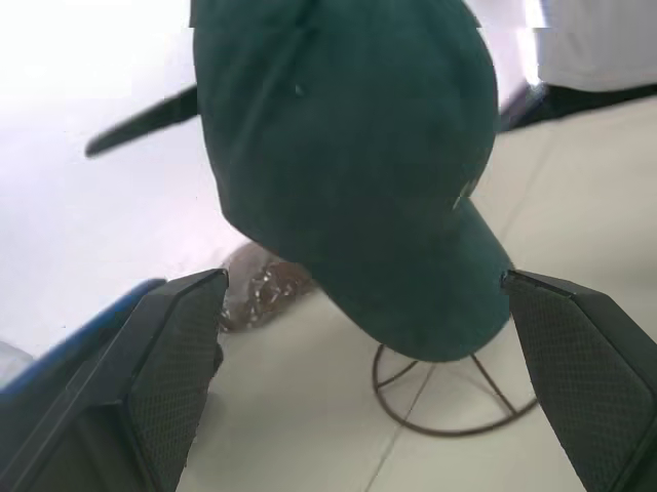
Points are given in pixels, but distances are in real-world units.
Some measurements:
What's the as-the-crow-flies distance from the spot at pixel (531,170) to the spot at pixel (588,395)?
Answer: roughly 530 mm
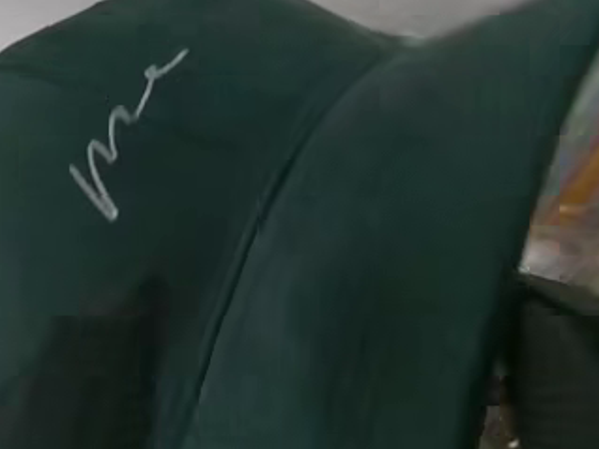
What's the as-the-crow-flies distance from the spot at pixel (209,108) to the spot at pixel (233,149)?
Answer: roughly 14 mm
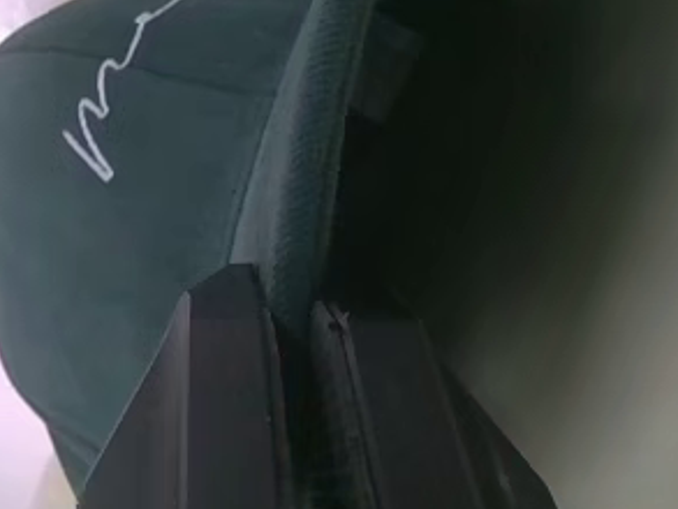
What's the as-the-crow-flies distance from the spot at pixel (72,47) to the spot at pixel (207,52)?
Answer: roughly 46 mm
